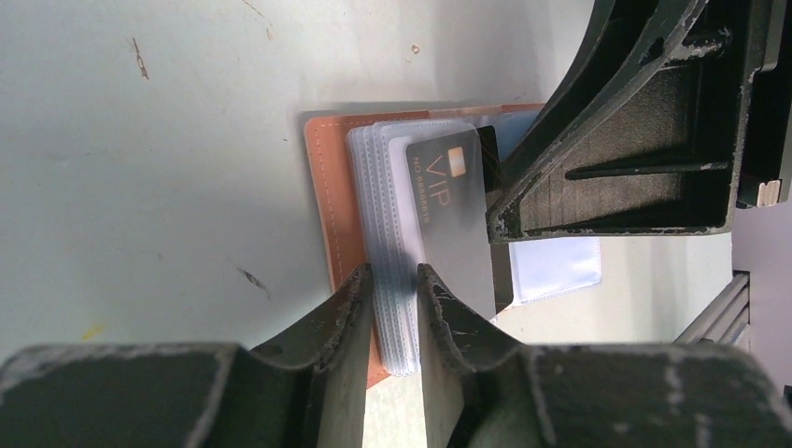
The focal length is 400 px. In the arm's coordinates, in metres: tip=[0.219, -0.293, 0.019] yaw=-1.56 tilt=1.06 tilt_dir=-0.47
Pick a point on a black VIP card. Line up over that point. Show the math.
Black VIP card: at (444, 159)
Spot straight below the gripper: (394, 273)
Error right in the image ≈ 0.020 m
Error up in the image ≈ 0.044 m
Image right, in the arm's axes = (cos(yaw), sin(yaw)) = (cos(-1.56), sin(-1.56)) = (0.011, -1.000)
Image up, in the arm's axes = (-sin(yaw), cos(yaw)) = (1.000, 0.011)
Move = error right × image right + error up × image up = 0.020 × (0.011, -1.000) + 0.044 × (1.000, 0.011) = (0.044, -0.020) m
Goal = tip + move = (0.219, -0.293) + (0.044, -0.020) = (0.263, -0.313) m
Length of the move = √(0.044² + (-0.020)²) = 0.048 m
Lined up already (within 0.02 m)? 0.048 ≥ 0.02, so no
